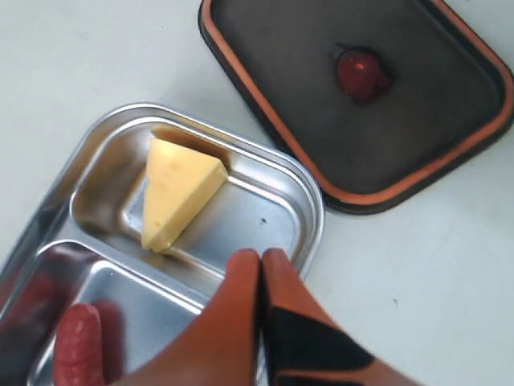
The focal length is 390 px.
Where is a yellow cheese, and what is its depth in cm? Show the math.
Pixel: (185, 176)
Edge pixels: (173, 241), (190, 149)
Apparent size = √((190 - 173)² + (241 - 149)²) = 94 px
Physical size ≈ 6.1 cm
Distance from the camera = focal length × physical size / apparent size = 390 × 6.1 / 94 = 25.3 cm
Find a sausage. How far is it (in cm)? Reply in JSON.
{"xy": [77, 351], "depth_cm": 22.8}
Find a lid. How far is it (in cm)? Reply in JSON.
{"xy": [382, 92], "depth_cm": 27.1}
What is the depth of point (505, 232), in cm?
23.9
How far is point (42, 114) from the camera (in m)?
0.303
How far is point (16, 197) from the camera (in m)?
0.287
